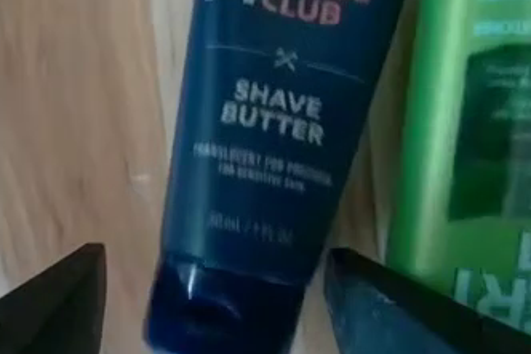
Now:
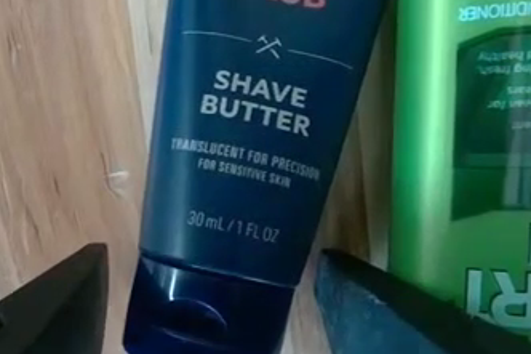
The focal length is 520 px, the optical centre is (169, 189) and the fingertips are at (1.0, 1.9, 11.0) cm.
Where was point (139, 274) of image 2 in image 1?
[162, 272]
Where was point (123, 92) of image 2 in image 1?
[147, 100]
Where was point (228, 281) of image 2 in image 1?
[244, 279]
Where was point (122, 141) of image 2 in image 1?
[145, 147]
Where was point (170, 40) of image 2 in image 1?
[193, 54]
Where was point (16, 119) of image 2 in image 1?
[45, 126]
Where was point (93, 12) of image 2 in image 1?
[119, 25]
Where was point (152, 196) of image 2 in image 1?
[174, 198]
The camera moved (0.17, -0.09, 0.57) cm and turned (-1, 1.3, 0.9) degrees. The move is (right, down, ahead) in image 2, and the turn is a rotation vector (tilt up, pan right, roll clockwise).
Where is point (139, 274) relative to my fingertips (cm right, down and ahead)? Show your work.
In image 1: (162, 272)
Lens distortion: small
Without the rotation = (162, 272) rotated by (1, -1.3, -0.9) degrees = (151, 263)
Shift in x = 151 - 139 = 12 px
Pixels from centre = 151 - 169 = -18 px
Depth = (focal length × move right - pixels from centre × move ahead) / shift = (520 × 0.17 - (-18) × 0.57) / 12 = (88.4 - (-10.26)) / 12 = 98.66 / 12 = 8.2 cm
Right of the camera = (x - centre x) × depth / focal length = (139 - 169) × 8.2 / 520 = -0.5 cm
Down from the camera = (y - centre y) × depth / focal length = (274 - 189) × 8.2 / 520 = 1.3 cm
From the fingertips = (right, down, depth) - fingertips = (-0.5, 1.3, 8.2) - (1.0, 1.9, 11.0) = (-1.5, -0.6, -2.8) cm
Between the fingers? maybe
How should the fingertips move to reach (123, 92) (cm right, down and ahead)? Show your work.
In image 1: (147, 100)
Lens distortion: small
Without the rotation = (147, 100) rotated by (1, -1.3, -0.9) degrees = (134, 91)
Shift in x = 134 - 123 = 11 px
Pixels from centre = 134 - 169 = -35 px
Depth = (focal length × move right - pixels from centre × move ahead) / shift = (520 × 0.17 - (-35) × 0.57) / 11 = (88.4 - (-19.95)) / 11 = 108.35 / 11 = 9.8 cm
Right of the camera = (x - centre x) × depth / focal length = (123 - 169) × 9.8 / 520 = -0.9 cm
Down from the camera = (y - centre y) × depth / focal length = (92 - 189) × 9.8 / 520 = -1.8 cm
From the fingertips = (right, down, depth) - fingertips = (-0.9, -1.8, 9.8) - (1.0, 1.9, 11.0) = (-1.9, -3.7, -1.2) cm
Between the fingers? no
